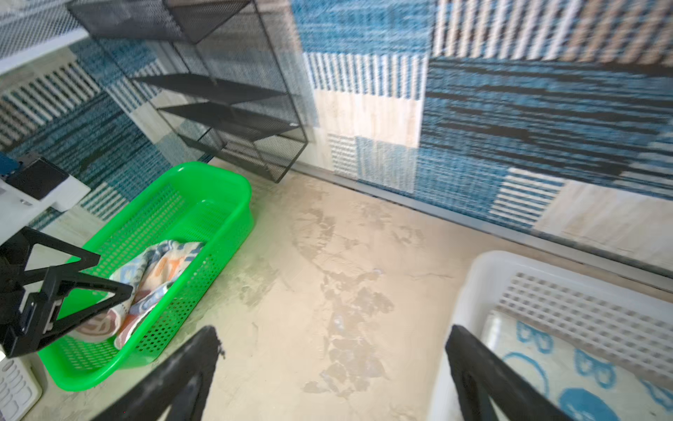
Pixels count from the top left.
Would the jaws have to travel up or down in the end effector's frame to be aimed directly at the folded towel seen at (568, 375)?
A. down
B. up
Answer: A.
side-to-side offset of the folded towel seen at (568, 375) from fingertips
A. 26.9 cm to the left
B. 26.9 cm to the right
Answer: B.
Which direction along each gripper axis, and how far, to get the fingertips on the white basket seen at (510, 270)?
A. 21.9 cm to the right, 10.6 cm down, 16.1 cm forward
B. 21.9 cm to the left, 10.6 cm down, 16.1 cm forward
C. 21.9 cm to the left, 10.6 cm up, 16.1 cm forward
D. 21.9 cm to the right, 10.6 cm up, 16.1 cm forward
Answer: A.
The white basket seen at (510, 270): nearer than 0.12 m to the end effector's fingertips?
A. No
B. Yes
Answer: A.
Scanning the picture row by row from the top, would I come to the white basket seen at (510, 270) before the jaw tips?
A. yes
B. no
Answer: A.
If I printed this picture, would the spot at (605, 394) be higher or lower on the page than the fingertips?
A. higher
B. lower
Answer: B.
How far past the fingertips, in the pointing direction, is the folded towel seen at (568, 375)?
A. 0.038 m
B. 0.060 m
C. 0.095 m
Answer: C.
